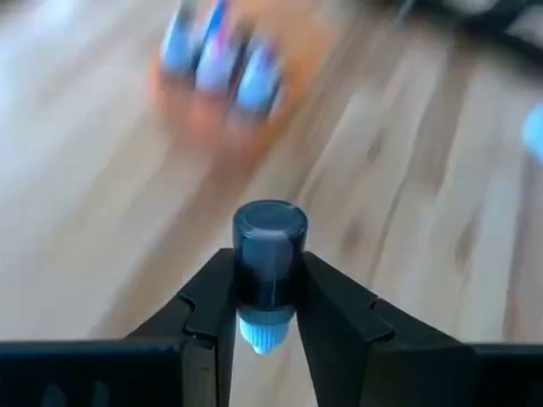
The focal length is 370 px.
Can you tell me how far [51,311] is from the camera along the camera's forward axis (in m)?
0.256

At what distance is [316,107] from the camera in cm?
41.5

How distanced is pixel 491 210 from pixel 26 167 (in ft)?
1.511

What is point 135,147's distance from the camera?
33.6cm

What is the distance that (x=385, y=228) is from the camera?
36.5cm

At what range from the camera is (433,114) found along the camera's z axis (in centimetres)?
45.7

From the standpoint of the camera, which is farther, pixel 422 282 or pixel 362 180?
pixel 362 180

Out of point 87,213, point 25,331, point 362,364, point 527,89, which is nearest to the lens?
point 362,364

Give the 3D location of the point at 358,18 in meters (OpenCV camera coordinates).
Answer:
(0.116, -0.251, 0.509)

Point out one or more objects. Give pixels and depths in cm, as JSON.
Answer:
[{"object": "dark bottle", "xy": [269, 262], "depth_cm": 8.8}]

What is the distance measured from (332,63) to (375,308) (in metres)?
0.430

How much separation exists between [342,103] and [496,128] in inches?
7.94

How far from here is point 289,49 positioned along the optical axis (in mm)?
447

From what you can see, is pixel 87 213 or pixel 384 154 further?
pixel 384 154

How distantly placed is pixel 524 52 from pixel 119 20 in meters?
0.564

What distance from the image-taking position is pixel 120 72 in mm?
370

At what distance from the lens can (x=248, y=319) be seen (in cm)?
9.6

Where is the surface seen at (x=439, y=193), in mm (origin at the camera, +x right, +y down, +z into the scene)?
(176, -10, 402)
